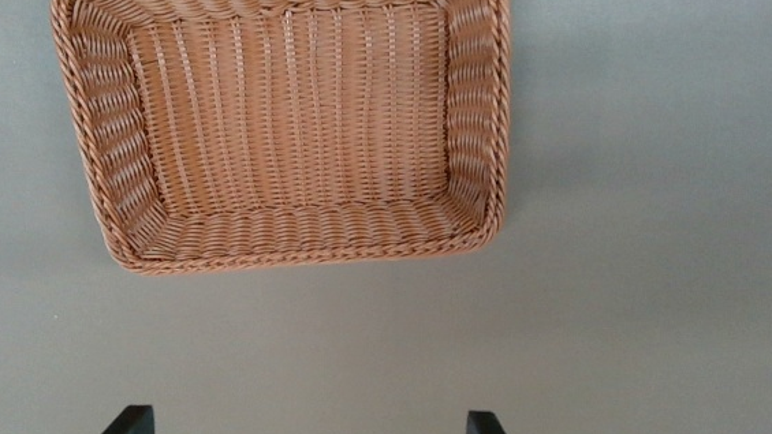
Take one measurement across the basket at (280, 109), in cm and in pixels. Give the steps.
Real size: about 34.3 cm
Edge pixels: (75, 123), (507, 94)
Apparent size = sqrt((507 - 75)^2 + (123 - 94)^2) = 433 px
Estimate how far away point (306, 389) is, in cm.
58.4
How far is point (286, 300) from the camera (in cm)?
54.5
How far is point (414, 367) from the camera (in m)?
0.580
